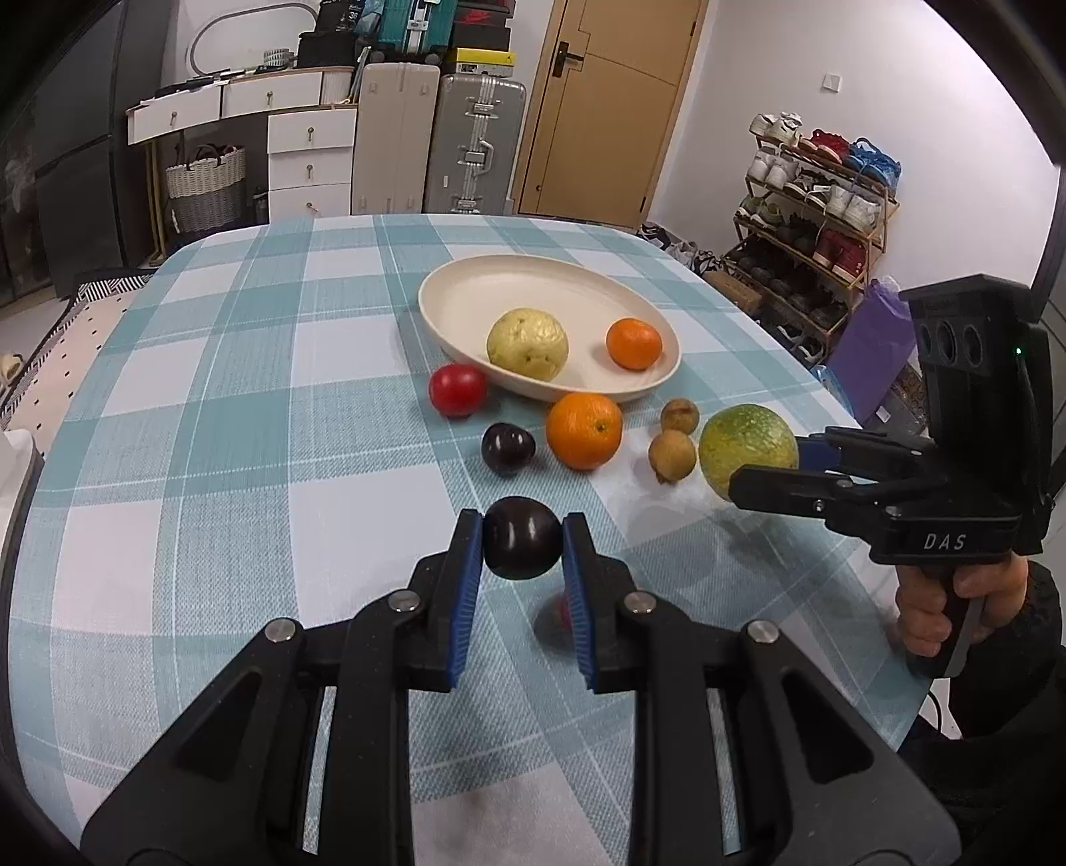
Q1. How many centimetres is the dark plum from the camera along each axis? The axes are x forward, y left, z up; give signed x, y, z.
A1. (11.0, 0.0, -3.7)

